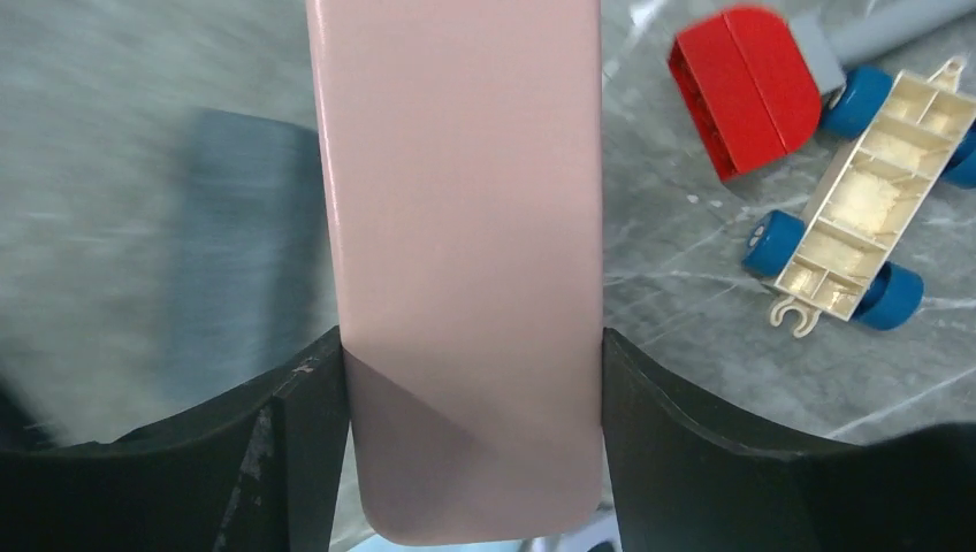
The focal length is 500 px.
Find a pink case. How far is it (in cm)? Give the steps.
Pixel: (460, 219)
Endpoints: (333, 272), (600, 269)
Size in pixels = sqrt((600 - 333)**2 + (272 - 269)**2) = 267 px
True size ~ 6.6 cm
Distance from the camera = focal length * true size / size in pixels = 500 * 6.6 / 267 = 12.4 cm
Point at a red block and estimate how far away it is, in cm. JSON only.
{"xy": [748, 86], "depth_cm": 19.6}
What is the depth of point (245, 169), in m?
0.25
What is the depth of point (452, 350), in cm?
12.5
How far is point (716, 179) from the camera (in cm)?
23.2
